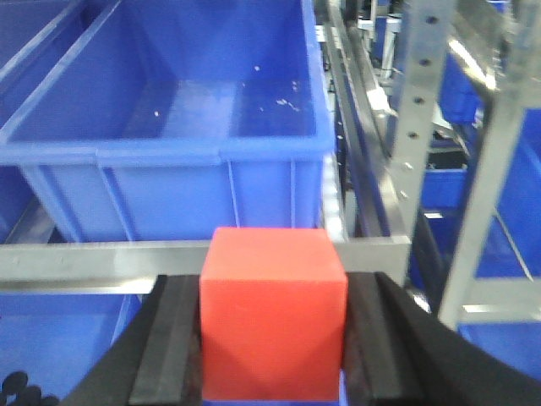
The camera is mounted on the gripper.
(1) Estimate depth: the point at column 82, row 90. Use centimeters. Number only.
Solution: 61.2
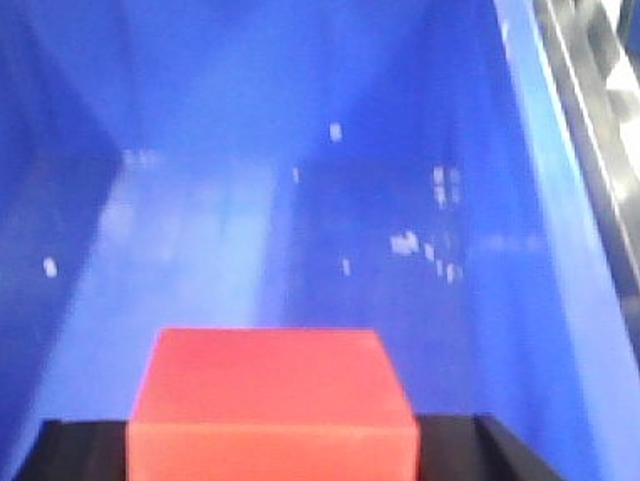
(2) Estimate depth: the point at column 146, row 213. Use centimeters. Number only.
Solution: 57.8
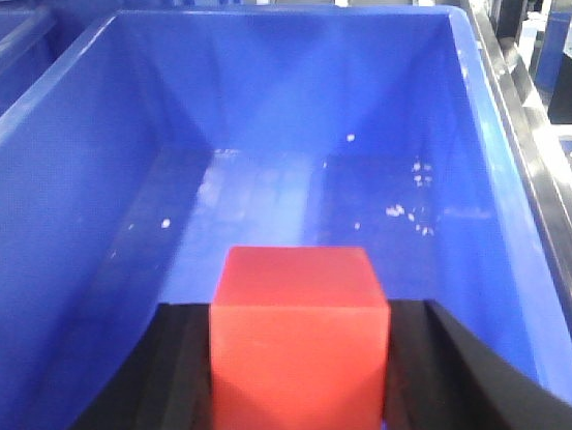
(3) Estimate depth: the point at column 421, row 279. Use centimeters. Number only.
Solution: 45.5
